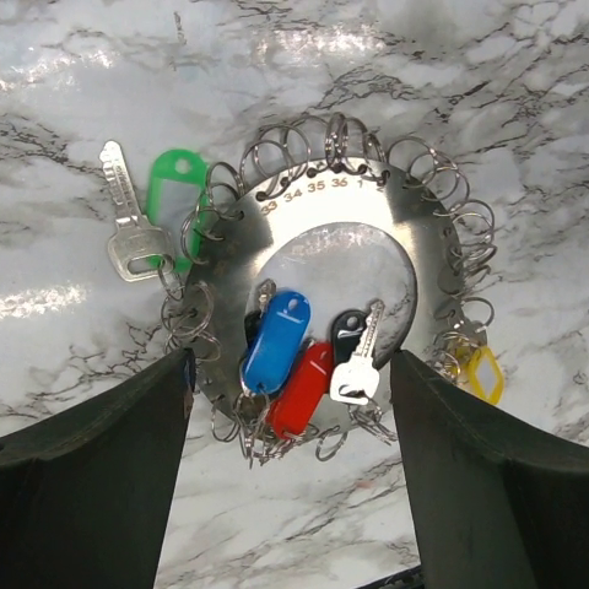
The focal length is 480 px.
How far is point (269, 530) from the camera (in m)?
0.274
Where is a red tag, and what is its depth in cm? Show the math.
Pixel: (292, 410)
Edge pixels: (277, 436), (330, 344)
Apparent size = sqrt((330 - 277)^2 + (436 - 344)^2) = 106 px
Actual size: about 5.0 cm
Distance = focal length * actual size / apparent size = 480 * 5.0 / 106 = 22.6 cm
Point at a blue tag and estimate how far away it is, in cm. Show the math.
Pixel: (285, 322)
Edge pixels: (256, 392), (298, 293)
Apparent size = sqrt((298 - 256)^2 + (392 - 293)^2) = 108 px
Actual size: about 4.9 cm
Distance = focal length * actual size / apparent size = 480 * 4.9 / 108 = 21.8 cm
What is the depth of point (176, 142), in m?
0.180
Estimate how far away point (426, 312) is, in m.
0.246
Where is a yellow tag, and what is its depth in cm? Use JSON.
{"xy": [484, 373], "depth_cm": 27.8}
